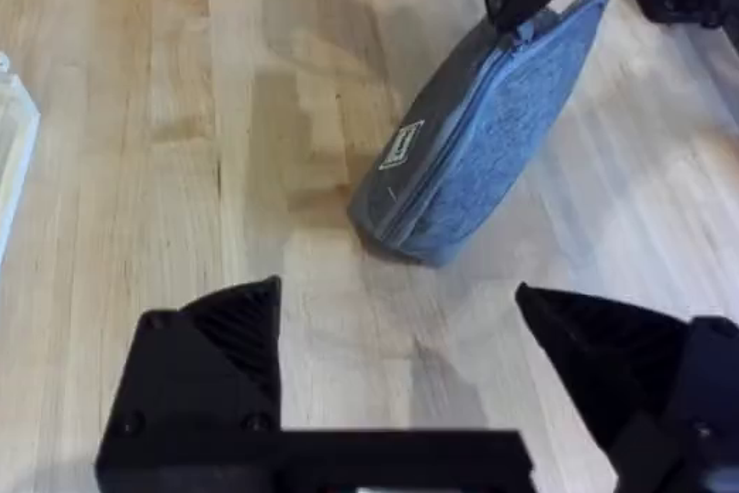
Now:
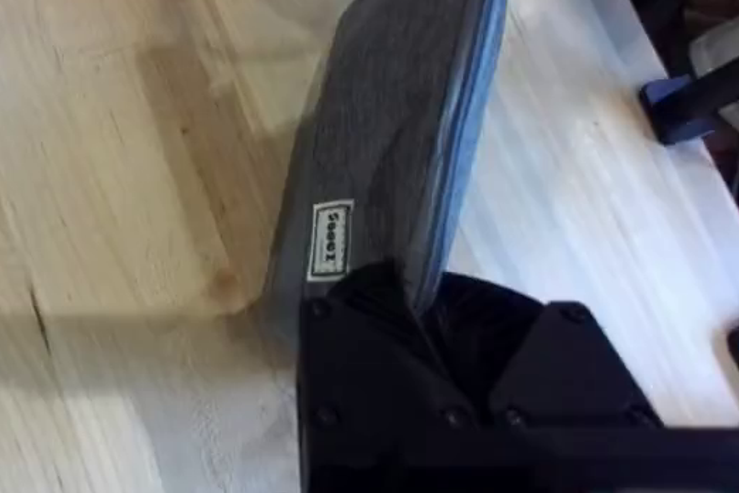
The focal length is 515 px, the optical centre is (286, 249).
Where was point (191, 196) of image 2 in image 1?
[333, 134]
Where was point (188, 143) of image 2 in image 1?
[339, 103]
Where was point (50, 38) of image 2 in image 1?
[268, 32]
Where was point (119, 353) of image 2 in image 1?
[261, 213]
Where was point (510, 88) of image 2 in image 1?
[610, 114]
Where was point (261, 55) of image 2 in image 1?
[403, 61]
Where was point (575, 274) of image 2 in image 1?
[650, 262]
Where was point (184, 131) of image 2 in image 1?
[338, 95]
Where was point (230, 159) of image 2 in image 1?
[365, 118]
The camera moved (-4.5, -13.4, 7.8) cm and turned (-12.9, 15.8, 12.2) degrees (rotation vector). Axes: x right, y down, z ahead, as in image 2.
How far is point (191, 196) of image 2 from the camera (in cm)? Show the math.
Same point in image 1: (333, 134)
Lens distortion: small
Corrected for the turn = (333, 134) rotated by (12.9, -15.8, -12.2) degrees = (146, 7)
Parallax in y = 7 − 196 = -189 px
Pixels from centre = 7 − 249 = -242 px
Depth = (focal length × move down − pixels from centre × move ahead) / parallax = (515 × (-13.4) − (-242) × 7.8) / (-189) = (-6901 − (-1887.6)) / (-189) = -5013.4 / (-189) = 26.5 cm
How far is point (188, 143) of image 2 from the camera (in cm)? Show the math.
Same point in image 1: (339, 103)
Lens distortion: small
Corrected for the turn = (339, 103) rotated by (12.9, -15.8, -12.2) degrees = (145, -30)
Parallax in y = -30 − 143 = -173 px
Pixels from centre = -30 − 249 = -279 px
Depth = (focal length × move down − pixels from centre × move ahead) / parallax = (515 × (-13.4) − (-279) × 7.8) / (-173) = (-6901 − (-2176.2)) / (-173) = -4724.8 / (-173) = 27.3 cm
